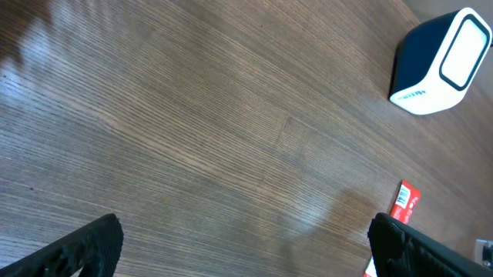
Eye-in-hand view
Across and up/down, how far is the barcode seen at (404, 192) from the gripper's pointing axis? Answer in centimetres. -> right: 24.2, then down: 16.9
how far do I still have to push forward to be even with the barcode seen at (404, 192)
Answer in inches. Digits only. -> 9.3
